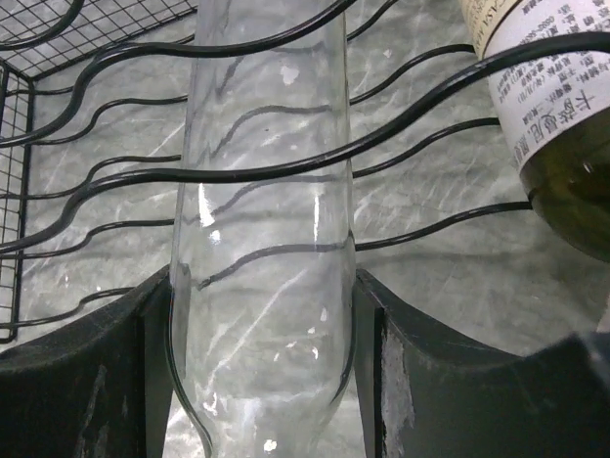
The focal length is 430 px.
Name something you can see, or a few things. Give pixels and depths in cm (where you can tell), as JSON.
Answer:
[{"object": "clear glass wine bottle", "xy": [264, 191]}, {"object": "dark green labelled bottle", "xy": [587, 112], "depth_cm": 11.7}]

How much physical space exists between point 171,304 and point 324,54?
95 mm

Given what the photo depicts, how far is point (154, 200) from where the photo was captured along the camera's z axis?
0.248 m

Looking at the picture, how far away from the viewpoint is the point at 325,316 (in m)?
0.122

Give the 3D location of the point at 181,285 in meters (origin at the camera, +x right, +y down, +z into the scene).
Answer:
(-0.037, 0.017, 0.124)

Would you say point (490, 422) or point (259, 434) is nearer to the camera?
point (490, 422)

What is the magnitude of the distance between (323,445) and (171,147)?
184 millimetres

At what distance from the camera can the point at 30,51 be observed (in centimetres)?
32.4

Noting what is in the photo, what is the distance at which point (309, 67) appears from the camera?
13.9 centimetres

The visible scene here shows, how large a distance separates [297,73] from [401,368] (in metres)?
0.095

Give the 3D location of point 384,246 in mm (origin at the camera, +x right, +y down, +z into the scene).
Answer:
(37, 8, 199)

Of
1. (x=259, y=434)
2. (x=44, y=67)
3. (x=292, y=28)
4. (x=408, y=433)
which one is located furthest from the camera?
(x=44, y=67)

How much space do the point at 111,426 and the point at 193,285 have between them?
0.044 metres

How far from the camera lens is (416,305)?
0.621 ft

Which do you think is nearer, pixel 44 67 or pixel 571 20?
pixel 571 20

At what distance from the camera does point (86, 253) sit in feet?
0.829

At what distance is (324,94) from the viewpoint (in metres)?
0.139

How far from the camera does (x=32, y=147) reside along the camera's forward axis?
294mm
